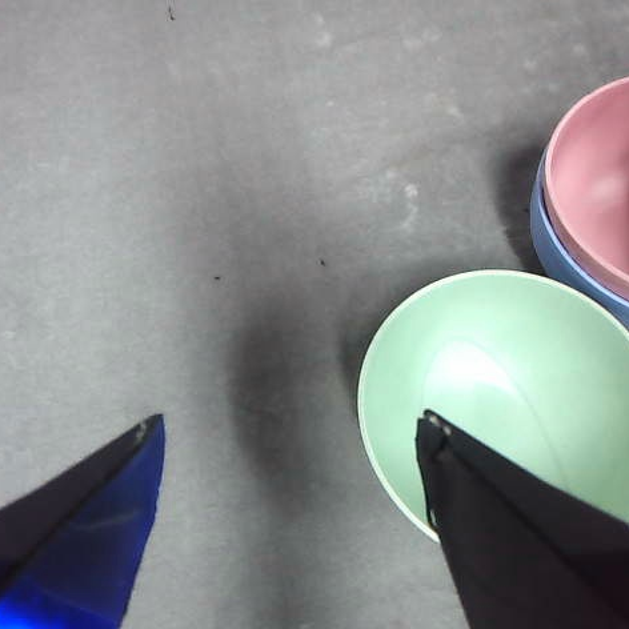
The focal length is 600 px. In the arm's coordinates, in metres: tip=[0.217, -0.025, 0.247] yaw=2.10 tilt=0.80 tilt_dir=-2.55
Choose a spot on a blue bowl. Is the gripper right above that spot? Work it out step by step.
Blue bowl: pixel (563, 263)
Spot straight below the gripper: (321, 537)
Offset right in the image ≈ 0.142 m
Offset up in the image ≈ 0.138 m
Image right, in the arm's axes = (cos(yaw), sin(yaw)) = (cos(2.10), sin(2.10)) = (-0.505, 0.863)
Image up, in the arm's axes = (-sin(yaw), cos(yaw)) = (-0.863, -0.505)
Move = offset right · image right + offset up · image up = 0.142 · (-0.505, 0.863) + 0.138 · (-0.863, -0.505) = (-0.191, 0.053) m
New position = tip + move = (0.217, -0.025) + (-0.191, 0.053) = (0.026, 0.028) m
Length of the move = √((-0.191)² + 0.053²) = 0.198 m
Lined up (within 0.02 m)? 0.198 ≥ 0.02, so no
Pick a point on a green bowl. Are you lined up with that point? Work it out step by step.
Green bowl: pixel (516, 403)
Spot straight below the gripper: (321, 537)
Offset right in the image ≈ 0.119 m
Offset up in the image ≈ 0.073 m
Image right, in the arm's axes = (cos(yaw), sin(yaw)) = (cos(2.10), sin(2.10)) = (-0.505, 0.863)
Image up, in the arm's axes = (-sin(yaw), cos(yaw)) = (-0.863, -0.505)
Move = offset right · image right + offset up · image up = 0.119 · (-0.505, 0.863) + 0.073 · (-0.863, -0.505) = (-0.123, 0.066) m
New position = tip + move = (0.217, -0.025) + (-0.123, 0.066) = (0.094, 0.041) m
Length of the move = √((-0.123)² + 0.066²) = 0.140 m
Lined up (within 0.02 m)? 0.140 ≥ 0.02, so no
